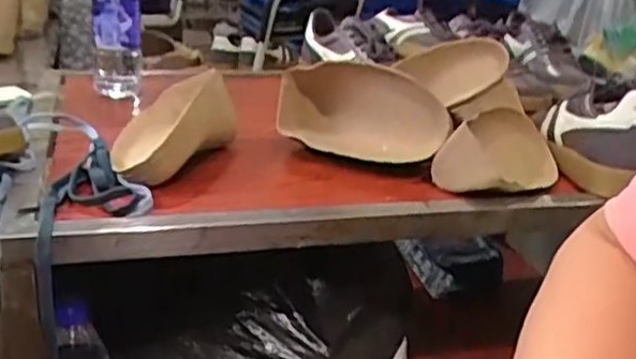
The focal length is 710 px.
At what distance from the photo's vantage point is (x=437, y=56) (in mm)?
812

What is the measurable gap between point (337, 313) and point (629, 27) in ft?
3.864

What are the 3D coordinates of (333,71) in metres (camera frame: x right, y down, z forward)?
(0.015, -0.110, 0.720)

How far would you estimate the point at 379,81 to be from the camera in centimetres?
67.3

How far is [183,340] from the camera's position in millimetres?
716

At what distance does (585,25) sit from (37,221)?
4.526 feet

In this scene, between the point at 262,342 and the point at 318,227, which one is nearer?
the point at 318,227

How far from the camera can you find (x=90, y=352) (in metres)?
0.651

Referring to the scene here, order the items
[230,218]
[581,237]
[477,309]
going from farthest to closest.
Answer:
1. [477,309]
2. [230,218]
3. [581,237]

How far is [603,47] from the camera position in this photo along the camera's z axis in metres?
1.576

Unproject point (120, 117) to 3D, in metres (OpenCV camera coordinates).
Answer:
(-0.267, -0.084, 0.960)

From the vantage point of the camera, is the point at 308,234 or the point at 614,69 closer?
the point at 308,234

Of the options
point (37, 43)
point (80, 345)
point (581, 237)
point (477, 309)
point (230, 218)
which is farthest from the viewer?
point (37, 43)

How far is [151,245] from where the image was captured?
1.767ft

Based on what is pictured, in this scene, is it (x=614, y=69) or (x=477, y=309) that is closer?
(x=477, y=309)

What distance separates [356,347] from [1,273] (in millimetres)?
360

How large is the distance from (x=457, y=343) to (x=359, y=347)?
1.417ft

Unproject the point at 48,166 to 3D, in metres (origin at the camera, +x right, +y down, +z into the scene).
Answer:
(-0.272, -0.013, 0.719)

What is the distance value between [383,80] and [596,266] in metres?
0.370

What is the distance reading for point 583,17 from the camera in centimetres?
160.3

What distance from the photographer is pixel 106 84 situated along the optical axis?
996mm

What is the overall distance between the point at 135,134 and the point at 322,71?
19.7 cm

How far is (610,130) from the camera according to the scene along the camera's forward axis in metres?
0.665
